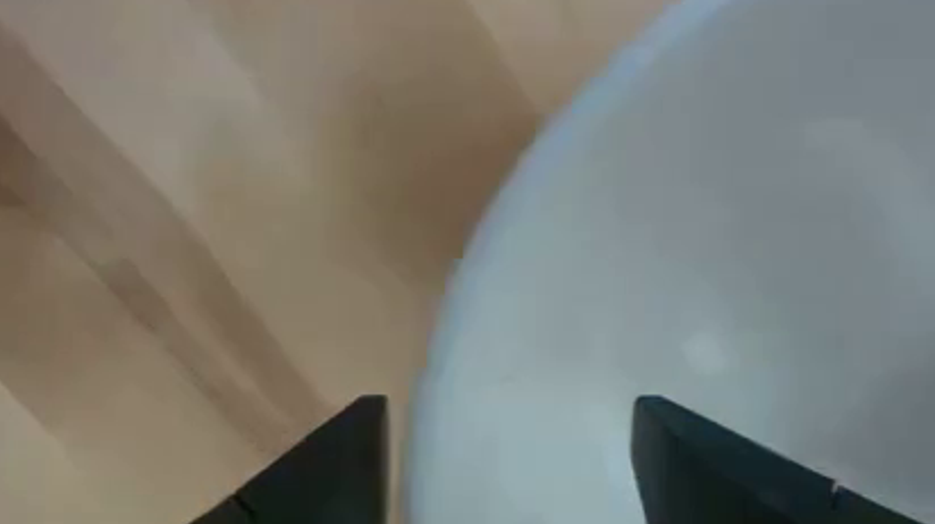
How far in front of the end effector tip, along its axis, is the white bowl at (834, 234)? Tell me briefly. 50 millimetres in the pointing direction.
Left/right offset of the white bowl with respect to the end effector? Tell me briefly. Just about 66 millimetres right.
